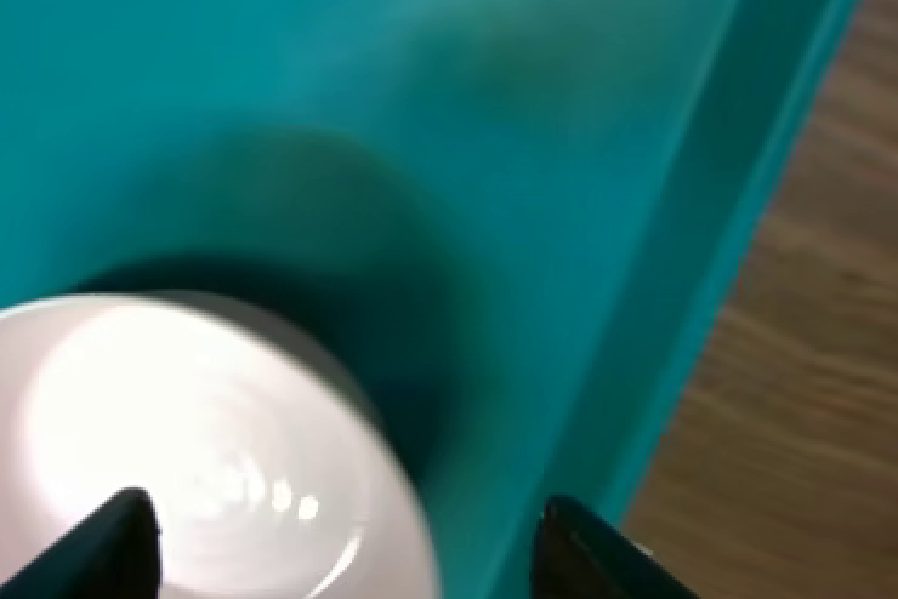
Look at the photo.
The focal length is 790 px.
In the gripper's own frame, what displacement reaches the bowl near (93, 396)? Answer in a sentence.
Move the gripper 2.4 inches left, 1.6 inches down and 3.4 inches forward.

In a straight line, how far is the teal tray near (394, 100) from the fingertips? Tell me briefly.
Approximately 4.2 inches.

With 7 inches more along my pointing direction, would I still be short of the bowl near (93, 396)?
No.

